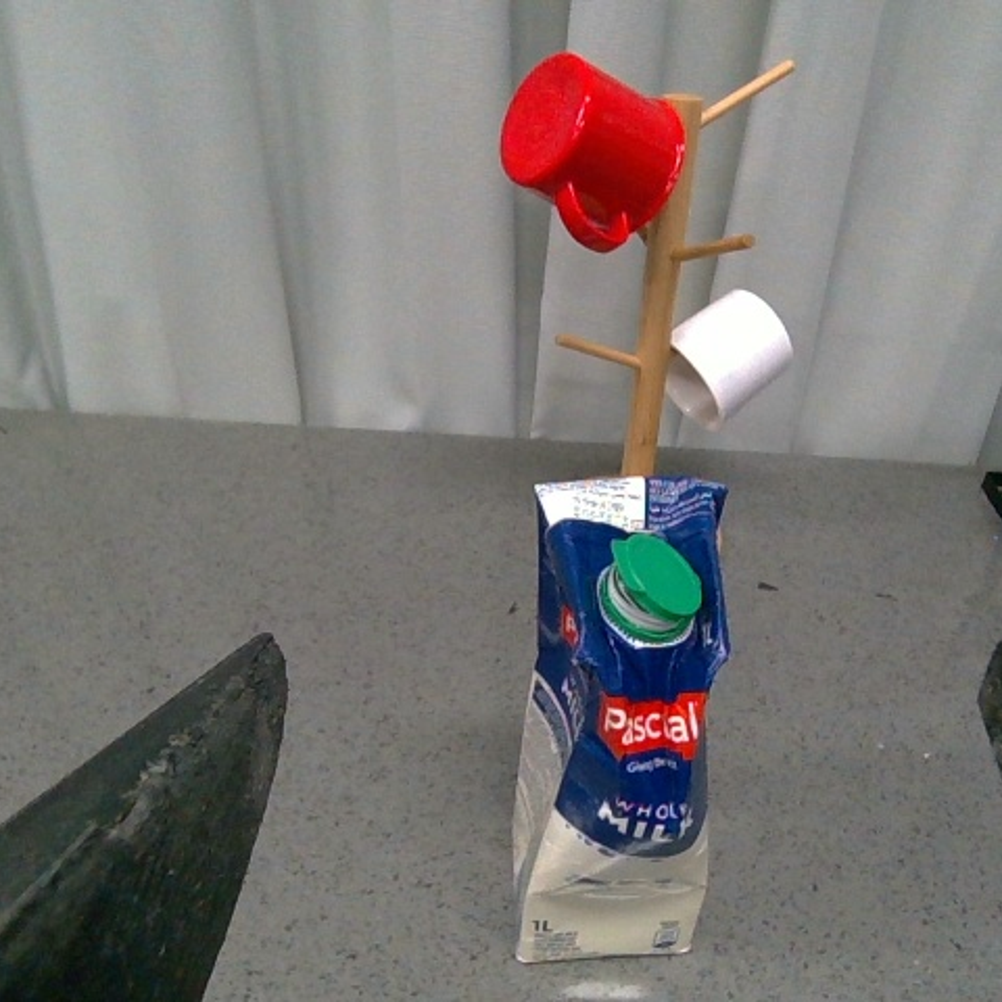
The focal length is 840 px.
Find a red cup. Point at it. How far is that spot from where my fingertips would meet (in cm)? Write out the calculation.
Where the fingertips would meet: pixel (635, 666), depth ≈ 10.2 cm
Red cup: pixel (595, 145), depth ≈ 40.2 cm
Forward = object depth - fingertip depth = 40.2 - 10.2 = 30.0 cm
Right of the fingertips ≈ 1.2 cm
Down from the fingertips ≈ -19.7 cm
Distance = √(forward² + right² + down²) = √(30.0² + 1.2² + (-19.7)²) = 35.9 cm
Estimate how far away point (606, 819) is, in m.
0.262
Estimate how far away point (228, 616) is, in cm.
50.9
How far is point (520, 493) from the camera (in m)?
0.643
